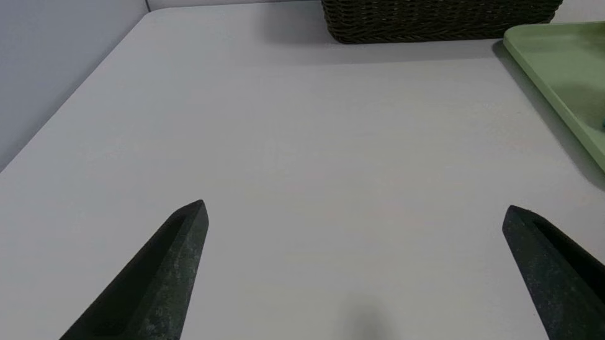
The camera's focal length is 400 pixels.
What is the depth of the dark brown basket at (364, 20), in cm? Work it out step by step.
Physical size ≈ 23.2 cm
Edge pixels: (326, 21), (548, 21)
Size in the image = 548 − 326 = 222 px
Depth = focal length × physical size ÷ size in the image = 400 × 23.2 ÷ 222 = 41.8 cm
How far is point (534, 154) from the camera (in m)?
0.282
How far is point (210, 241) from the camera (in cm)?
24.0
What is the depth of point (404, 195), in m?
0.259
